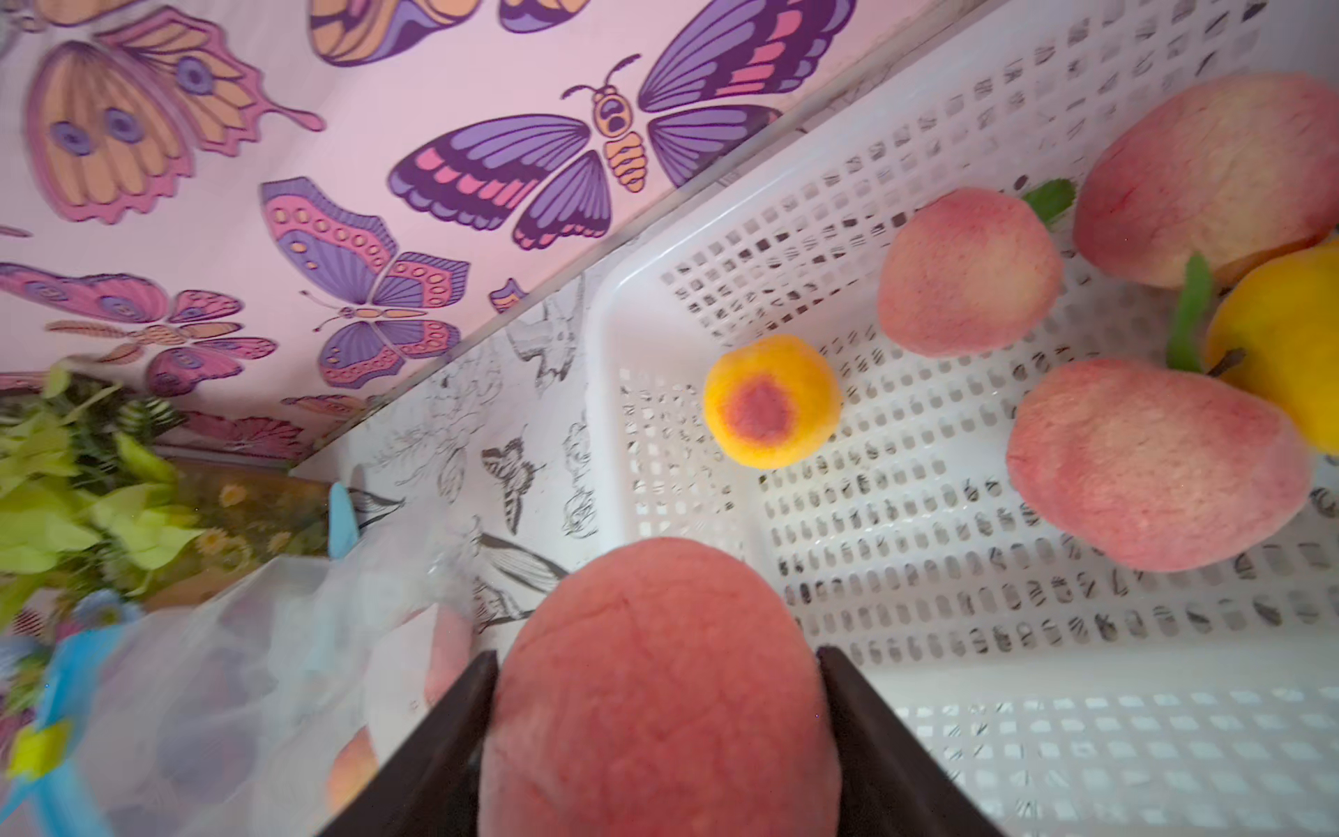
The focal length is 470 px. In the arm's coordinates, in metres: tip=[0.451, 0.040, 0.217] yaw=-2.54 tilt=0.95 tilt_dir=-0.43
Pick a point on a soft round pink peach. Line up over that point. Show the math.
Soft round pink peach: pixel (662, 730)
Where the gripper would land: (660, 679)
Error right in the picture ≈ 0.018 m
Error up in the picture ≈ 0.000 m
Picture right, in the arm's axes = (cos(yaw), sin(yaw)) = (cos(-2.54), sin(-2.54)) = (-0.824, -0.566)
Picture up, in the arm's axes = (-sin(yaw), cos(yaw)) = (0.566, -0.824)
Move = error right · picture right + error up · picture up = 0.018 · (-0.824, -0.566) + 0.000 · (0.566, -0.824) = (-0.015, -0.010) m
Goal = tip + move = (0.451, 0.040) + (-0.015, -0.010) = (0.436, 0.030) m
Length of the move = √((-0.015)² + (-0.010)²) = 0.018 m
Lined up already (within 0.02 m)? 0.018 < 0.02, so yes
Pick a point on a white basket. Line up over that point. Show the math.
White basket: pixel (1118, 702)
Where the gripper would land: (660, 679)
Error right in the picture ≈ 0.089 m
Error up in the picture ≈ -0.026 m
Picture right, in the arm's axes = (cos(yaw), sin(yaw)) = (cos(-2.54), sin(-2.54)) = (-0.824, -0.566)
Picture up, in the arm's axes = (-sin(yaw), cos(yaw)) = (0.566, -0.824)
Move = error right · picture right + error up · picture up = 0.089 · (-0.824, -0.566) + (-0.026) · (0.566, -0.824) = (-0.088, -0.029) m
Goal = tip + move = (0.451, 0.040) + (-0.088, -0.029) = (0.363, 0.011) m
Length of the move = √((-0.088)² + (-0.029)²) = 0.093 m
Lined up already (within 0.02 m)? 0.093 ≥ 0.02, so no
